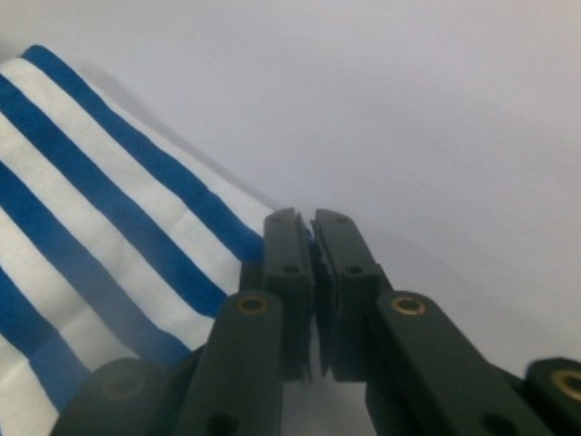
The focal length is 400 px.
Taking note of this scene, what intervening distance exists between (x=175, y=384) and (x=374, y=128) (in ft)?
0.376

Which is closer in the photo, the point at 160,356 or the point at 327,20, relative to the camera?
the point at 160,356

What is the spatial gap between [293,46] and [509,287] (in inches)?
4.77

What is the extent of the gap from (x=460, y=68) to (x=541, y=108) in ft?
0.109

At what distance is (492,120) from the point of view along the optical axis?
0.480ft

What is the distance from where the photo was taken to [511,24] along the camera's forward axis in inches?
6.71

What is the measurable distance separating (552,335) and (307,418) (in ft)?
0.233

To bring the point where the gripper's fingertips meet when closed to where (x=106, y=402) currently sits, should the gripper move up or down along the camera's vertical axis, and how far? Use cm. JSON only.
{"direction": "down", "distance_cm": 1.8}

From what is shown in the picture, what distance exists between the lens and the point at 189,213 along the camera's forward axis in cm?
10.1

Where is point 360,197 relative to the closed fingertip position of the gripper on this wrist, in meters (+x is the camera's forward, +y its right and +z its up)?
(0.019, 0.020, 0.013)

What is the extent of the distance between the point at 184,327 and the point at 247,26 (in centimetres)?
13.6

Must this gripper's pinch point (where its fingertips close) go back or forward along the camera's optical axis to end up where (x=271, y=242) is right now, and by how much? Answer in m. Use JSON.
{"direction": "back", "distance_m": 0.026}

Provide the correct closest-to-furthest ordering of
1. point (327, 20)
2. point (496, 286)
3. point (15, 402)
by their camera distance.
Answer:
point (15, 402), point (496, 286), point (327, 20)

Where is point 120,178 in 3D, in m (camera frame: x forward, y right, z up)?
(0.104, -0.046, 0.011)

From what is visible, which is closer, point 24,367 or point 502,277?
point 24,367

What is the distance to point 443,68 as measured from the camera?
0.521 feet

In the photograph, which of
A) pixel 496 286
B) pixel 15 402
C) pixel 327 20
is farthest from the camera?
pixel 327 20

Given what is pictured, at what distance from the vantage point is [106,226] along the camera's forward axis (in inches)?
3.82

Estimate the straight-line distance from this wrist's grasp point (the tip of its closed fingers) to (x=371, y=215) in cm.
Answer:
2.9

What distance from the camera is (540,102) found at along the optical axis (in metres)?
0.150

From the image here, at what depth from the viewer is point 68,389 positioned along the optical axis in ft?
0.277

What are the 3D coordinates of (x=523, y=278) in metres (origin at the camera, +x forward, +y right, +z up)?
(0.119, 0.068, -0.018)

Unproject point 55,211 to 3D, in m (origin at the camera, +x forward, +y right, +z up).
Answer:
(0.095, -0.059, 0.002)

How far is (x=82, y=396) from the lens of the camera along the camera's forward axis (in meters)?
0.051

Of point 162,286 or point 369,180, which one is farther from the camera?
point 369,180

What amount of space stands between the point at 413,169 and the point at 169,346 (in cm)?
9.6

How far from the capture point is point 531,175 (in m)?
0.136
